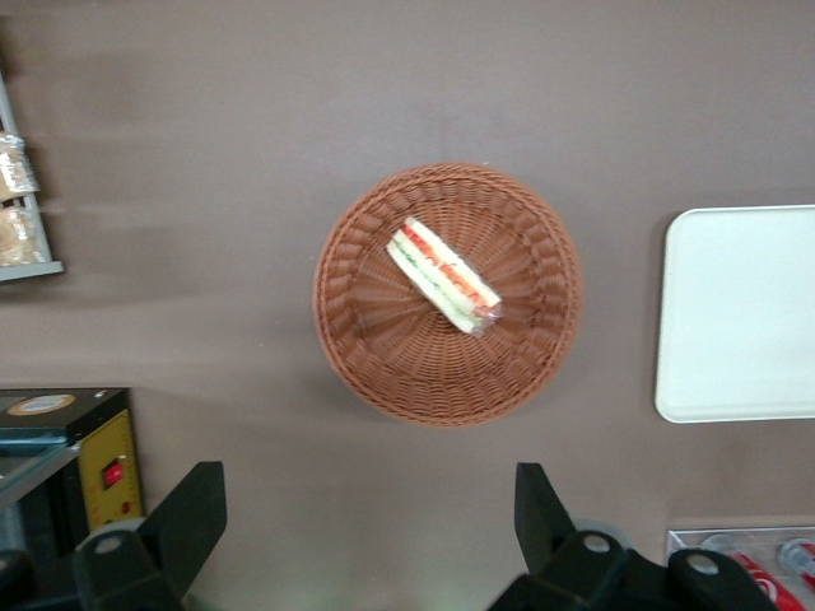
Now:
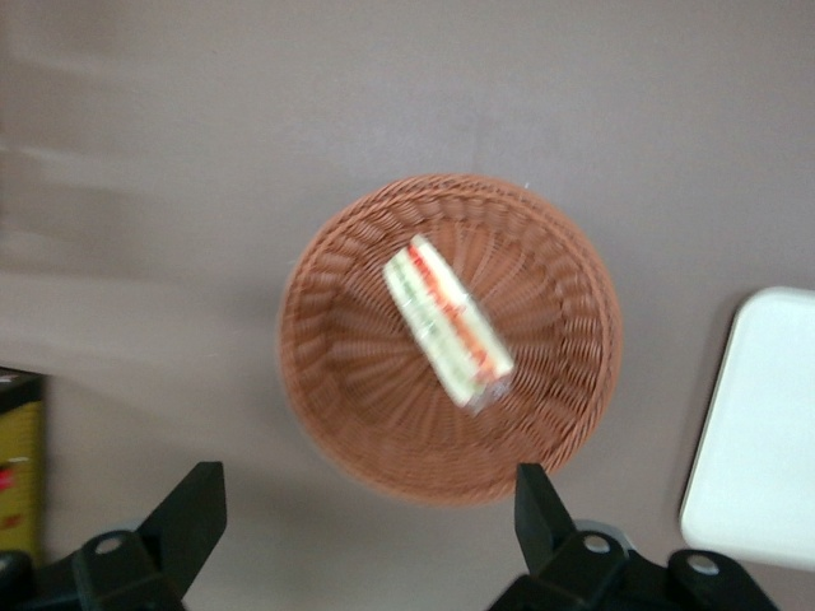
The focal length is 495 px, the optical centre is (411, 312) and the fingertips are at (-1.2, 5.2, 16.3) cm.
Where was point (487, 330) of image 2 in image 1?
[476, 277]
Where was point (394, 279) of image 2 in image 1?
[397, 253]
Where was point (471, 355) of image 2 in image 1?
[467, 296]
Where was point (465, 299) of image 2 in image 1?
[455, 258]
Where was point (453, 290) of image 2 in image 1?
[445, 252]
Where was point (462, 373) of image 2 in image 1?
[463, 311]
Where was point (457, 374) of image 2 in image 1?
[459, 313]
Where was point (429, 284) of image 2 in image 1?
[425, 252]
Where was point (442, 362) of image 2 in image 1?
[446, 306]
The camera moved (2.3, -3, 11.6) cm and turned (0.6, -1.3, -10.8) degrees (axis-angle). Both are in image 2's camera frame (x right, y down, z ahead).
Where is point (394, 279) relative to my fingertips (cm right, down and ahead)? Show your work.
Match in image 1: (397, 253)
Lens distortion: small
Corrected for the turn = (397, 253) rotated by (-0.6, 1.3, 10.8) degrees = (419, 258)
Disparity in x = 419 - 394 = 25 px
Pixels from centre = 419 - 411 = 8 px
Depth = (focal length · move right - pixels from centre · move ahead) / disparity = (495 · 2.3 - 8 · 11.6) / 25 = (1138.5 - 92.8) / 25 = 1045.7 / 25 = 41.8 cm
Right of the camera = (x - centre x) · depth / focal length = (394 - 411) · 41.8 / 495 = -1.4 cm
Down from the camera = (y - centre y) · depth / focal length = (279 - 312) · 41.8 / 495 = -2.8 cm
From the fingertips = (right, down, depth) - fingertips = (-1.4, -2.8, 41.8) - (-1.2, 5.2, 16.3) = (-0.2, -8.0, 25.5) cm
Between the fingers? no
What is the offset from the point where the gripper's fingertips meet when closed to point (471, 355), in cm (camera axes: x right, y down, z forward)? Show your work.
Match in image 1: (467, 296)
Lens distortion: small
Corrected for the turn = (467, 296) rotated by (-0.6, 1.3, 10.8) degrees = (480, 313)
Disparity in y = 313 - 355 = -42 px
Pixels from centre = 313 - 312 = 1 px
Depth = (focal length · move down - pixels from centre · move ahead) / disparity = (495 · (-3) - 1 · 11.6) / (-42) = (-1485 - 11.6) / (-42) = -1496.6 / (-42) = 35.6 cm
Right of the camera = (x - centre x) · depth / focal length = (471 - 411) · 35.6 / 495 = 4.3 cm
Down from the camera = (y - centre y) · depth / focal length = (355 - 312) · 35.6 / 495 = 3.1 cm
From the fingertips = (right, down, depth) - fingertips = (4.3, 3.1, 35.6) - (-1.2, 5.2, 16.3) = (5.5, -2.1, 19.3) cm
Between the fingers? no
